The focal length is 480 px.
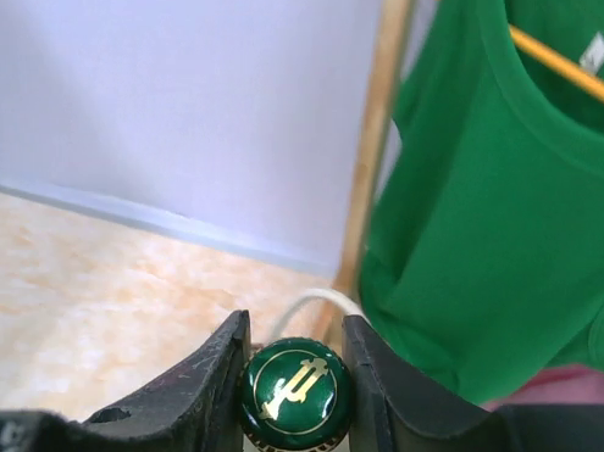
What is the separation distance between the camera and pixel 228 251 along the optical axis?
701 mm

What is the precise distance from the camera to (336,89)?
52.7 cm

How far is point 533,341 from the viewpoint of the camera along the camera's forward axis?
341mm

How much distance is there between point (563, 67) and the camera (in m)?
0.28

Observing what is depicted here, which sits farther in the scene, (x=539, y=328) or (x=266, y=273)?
(x=266, y=273)

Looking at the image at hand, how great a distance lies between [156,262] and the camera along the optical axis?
0.68 m

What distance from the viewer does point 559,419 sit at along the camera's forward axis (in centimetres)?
3.2

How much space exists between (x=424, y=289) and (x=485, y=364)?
9.7cm

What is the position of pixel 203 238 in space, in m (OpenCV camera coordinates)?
(-0.147, 0.019, 0.717)

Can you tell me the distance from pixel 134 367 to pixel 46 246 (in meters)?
0.25

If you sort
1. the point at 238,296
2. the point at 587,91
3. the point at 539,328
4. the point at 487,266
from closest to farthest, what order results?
1. the point at 587,91
2. the point at 539,328
3. the point at 487,266
4. the point at 238,296

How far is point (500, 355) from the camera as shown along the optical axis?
397 millimetres

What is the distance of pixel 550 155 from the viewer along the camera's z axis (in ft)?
0.94

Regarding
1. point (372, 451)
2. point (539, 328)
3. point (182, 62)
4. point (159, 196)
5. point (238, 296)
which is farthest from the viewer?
point (159, 196)

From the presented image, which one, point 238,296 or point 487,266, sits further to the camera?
point 238,296

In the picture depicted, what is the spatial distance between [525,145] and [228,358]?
26.8 cm

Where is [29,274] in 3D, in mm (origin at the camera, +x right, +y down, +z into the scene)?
(-371, 67, 653)

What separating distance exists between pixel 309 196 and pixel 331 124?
11.5 centimetres

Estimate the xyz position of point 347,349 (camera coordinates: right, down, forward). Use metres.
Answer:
(0.011, 0.030, 0.113)

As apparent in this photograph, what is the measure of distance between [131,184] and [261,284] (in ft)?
0.83

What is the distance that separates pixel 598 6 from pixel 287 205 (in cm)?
44.6

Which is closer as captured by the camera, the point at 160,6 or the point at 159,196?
the point at 160,6

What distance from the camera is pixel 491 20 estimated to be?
0.31 m
